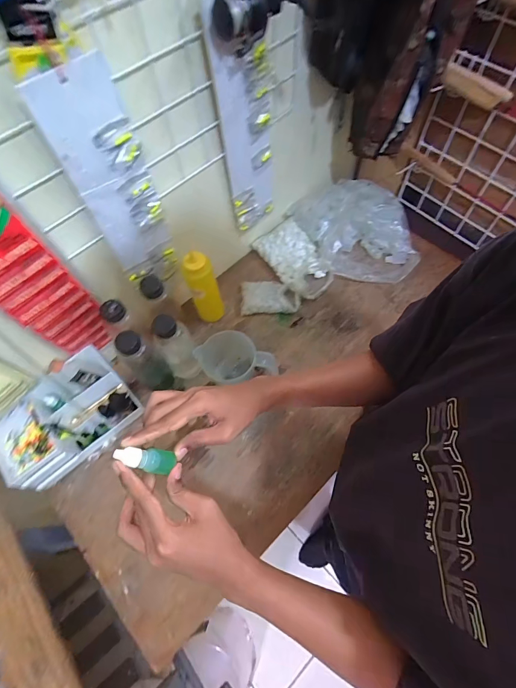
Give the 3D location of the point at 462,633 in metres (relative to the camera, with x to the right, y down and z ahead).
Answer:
(0.135, 0.190, 0.225)

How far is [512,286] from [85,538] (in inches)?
28.51

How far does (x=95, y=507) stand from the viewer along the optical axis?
2.097 feet

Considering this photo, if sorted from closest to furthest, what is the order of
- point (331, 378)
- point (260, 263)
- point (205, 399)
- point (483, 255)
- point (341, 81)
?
point (483, 255)
point (205, 399)
point (331, 378)
point (341, 81)
point (260, 263)

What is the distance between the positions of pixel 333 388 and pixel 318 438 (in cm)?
25.4

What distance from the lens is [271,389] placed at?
0.411m

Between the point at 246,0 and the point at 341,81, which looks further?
the point at 341,81

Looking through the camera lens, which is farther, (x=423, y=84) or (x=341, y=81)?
(x=341, y=81)

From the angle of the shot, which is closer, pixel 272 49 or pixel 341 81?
pixel 272 49

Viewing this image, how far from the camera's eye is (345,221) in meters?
0.794

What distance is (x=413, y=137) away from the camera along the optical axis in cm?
72.5

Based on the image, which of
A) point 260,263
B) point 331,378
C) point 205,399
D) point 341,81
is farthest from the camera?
point 260,263

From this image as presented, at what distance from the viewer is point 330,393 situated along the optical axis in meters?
0.434

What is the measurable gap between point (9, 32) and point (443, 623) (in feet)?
1.995

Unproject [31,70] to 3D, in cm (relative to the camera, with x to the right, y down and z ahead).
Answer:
(-22.5, -27.3, 34.1)

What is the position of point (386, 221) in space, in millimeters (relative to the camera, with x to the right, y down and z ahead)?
(295, -283, 790)

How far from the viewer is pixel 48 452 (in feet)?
1.915

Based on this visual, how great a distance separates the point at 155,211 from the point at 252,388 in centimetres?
32.9

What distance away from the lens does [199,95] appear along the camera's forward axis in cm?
50.2

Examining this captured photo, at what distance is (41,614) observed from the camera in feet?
1.602

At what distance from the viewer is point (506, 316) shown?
0.243 m

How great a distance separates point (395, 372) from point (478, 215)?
56.9cm

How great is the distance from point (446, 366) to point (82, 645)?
3.472 feet
